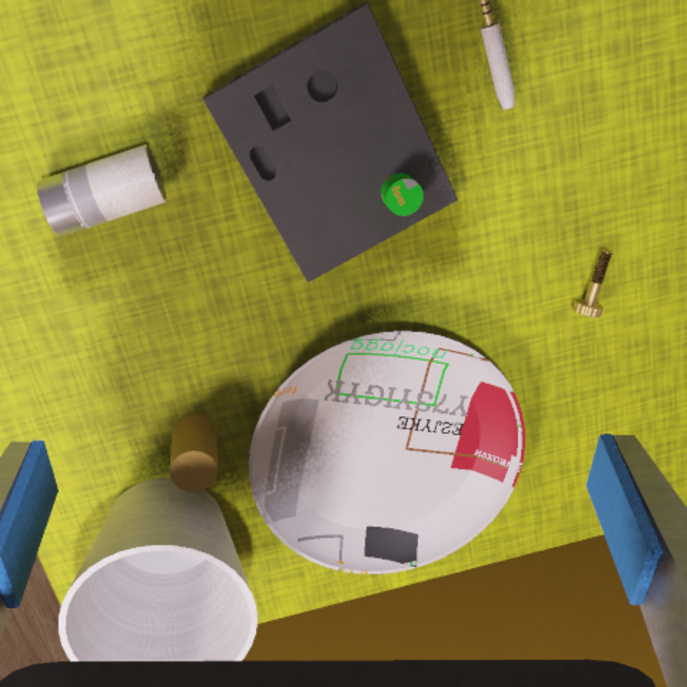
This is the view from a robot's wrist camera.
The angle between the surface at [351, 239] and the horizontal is 0°.
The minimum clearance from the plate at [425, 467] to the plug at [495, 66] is 11.0 cm.
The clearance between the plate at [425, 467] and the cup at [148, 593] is 1.9 cm.
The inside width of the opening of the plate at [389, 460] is 14.3 cm.
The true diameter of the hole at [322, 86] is 1.4 cm.
